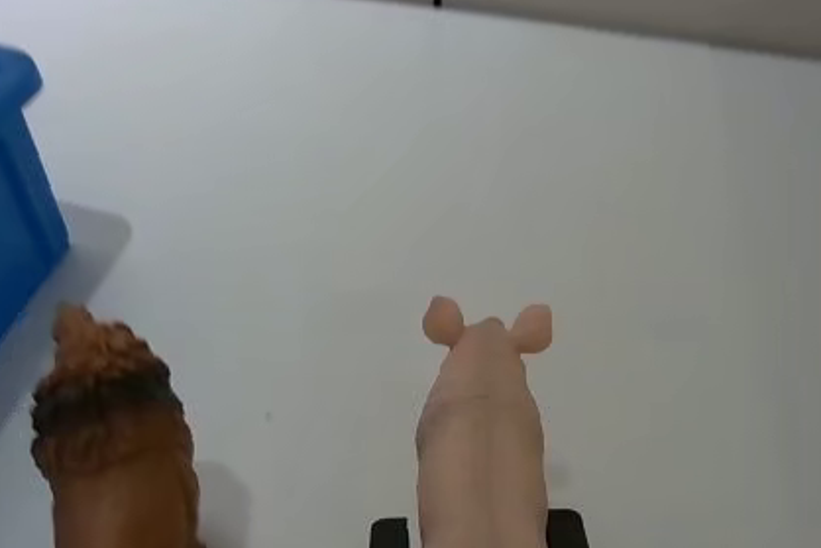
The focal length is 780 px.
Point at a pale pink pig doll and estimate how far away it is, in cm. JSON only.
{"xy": [478, 446], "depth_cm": 16.4}
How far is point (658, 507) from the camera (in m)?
0.226
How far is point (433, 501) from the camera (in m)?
0.160
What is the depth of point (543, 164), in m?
0.338
